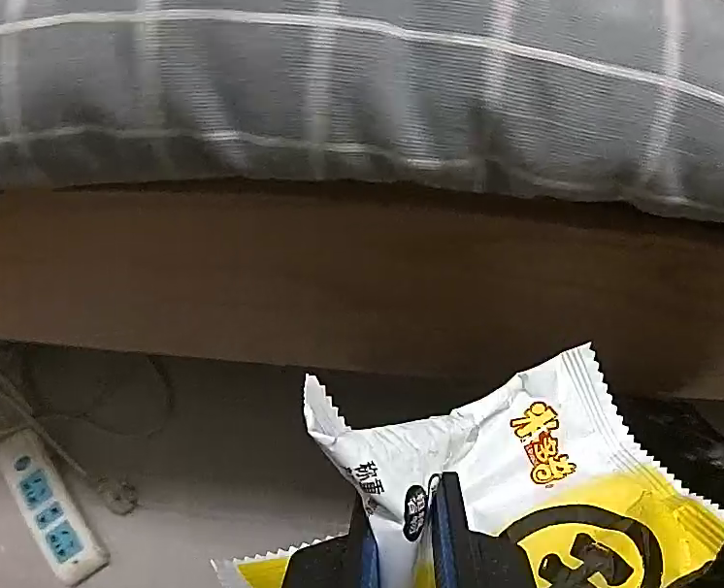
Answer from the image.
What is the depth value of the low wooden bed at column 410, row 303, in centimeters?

Along the camera's viewing axis, the low wooden bed at column 410, row 303 is 27.8 cm out.

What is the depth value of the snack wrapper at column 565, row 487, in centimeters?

Along the camera's viewing axis, the snack wrapper at column 565, row 487 is 12.2 cm out.

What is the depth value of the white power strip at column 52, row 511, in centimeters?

Along the camera's viewing axis, the white power strip at column 52, row 511 is 51.8 cm out.

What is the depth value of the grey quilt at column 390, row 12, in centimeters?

Along the camera's viewing axis, the grey quilt at column 390, row 12 is 14.6 cm out.

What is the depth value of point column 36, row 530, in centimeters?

Along the camera's viewing axis, point column 36, row 530 is 51.0 cm out.

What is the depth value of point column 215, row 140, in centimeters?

Along the camera's viewing axis, point column 215, row 140 is 16.8 cm out.

